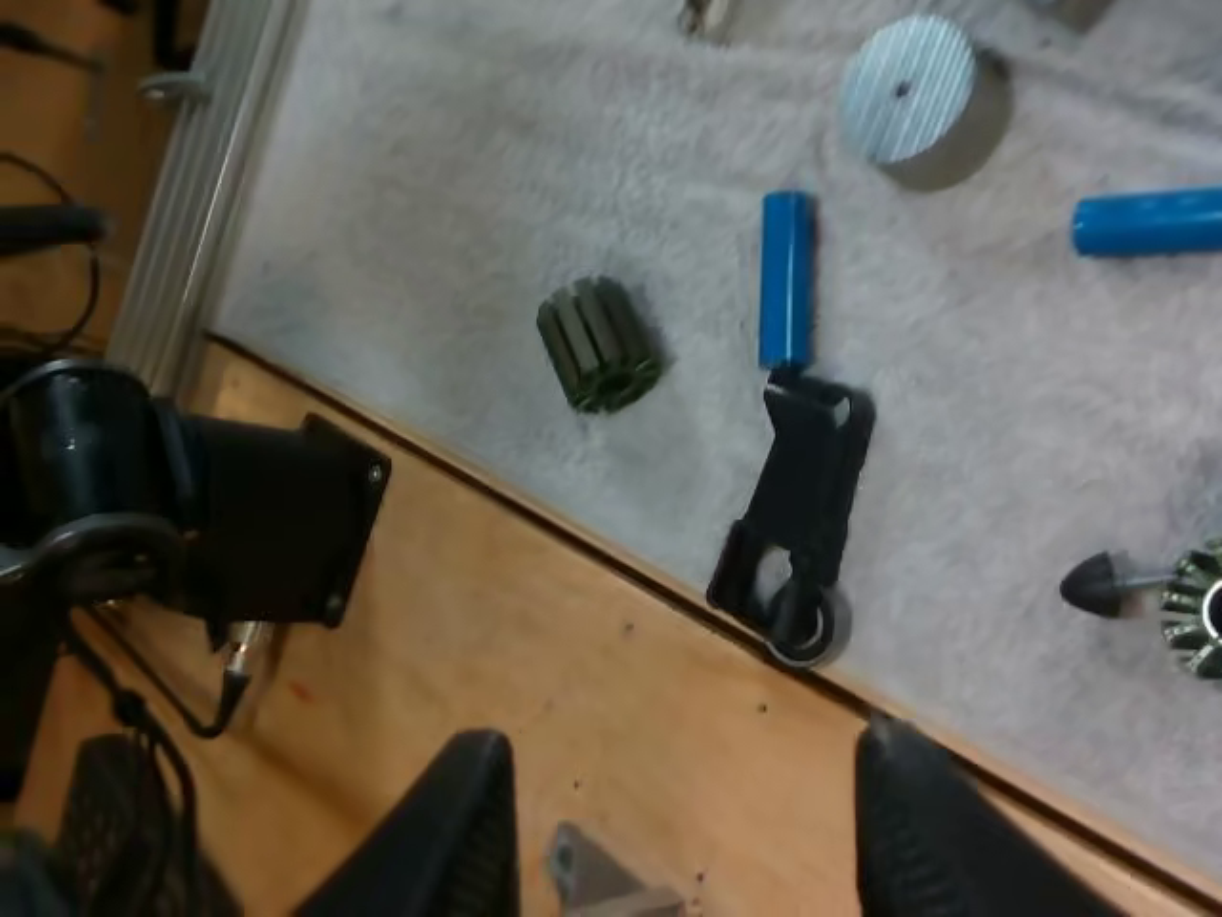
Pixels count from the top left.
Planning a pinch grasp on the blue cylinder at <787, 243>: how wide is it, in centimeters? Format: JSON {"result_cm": 1.9}
